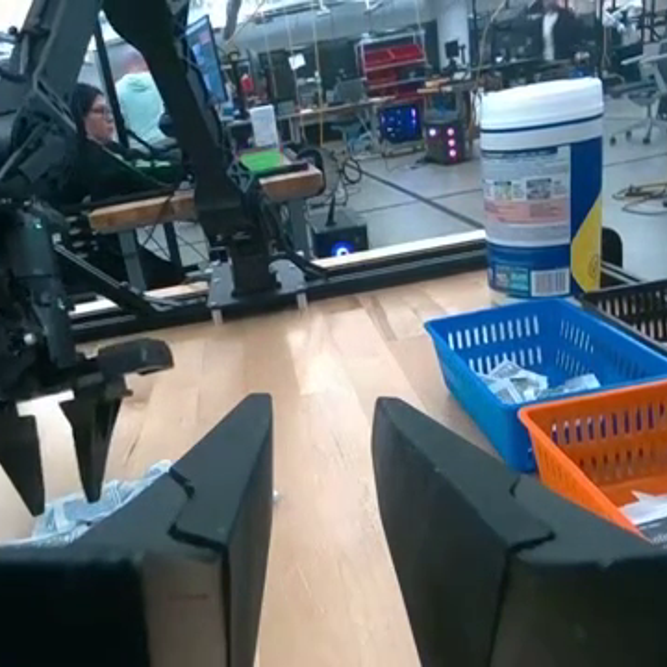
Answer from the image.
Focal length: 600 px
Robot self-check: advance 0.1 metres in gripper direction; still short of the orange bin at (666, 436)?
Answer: Yes
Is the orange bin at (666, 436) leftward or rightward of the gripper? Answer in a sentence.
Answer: Relative to the end effector, the orange bin at (666, 436) falls on the right.
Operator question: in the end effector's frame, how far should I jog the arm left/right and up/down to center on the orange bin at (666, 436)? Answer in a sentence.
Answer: To center the orange bin at (666, 436) on the tool axis, the gripper moves 0.231 metres right and 0.129 metres down.
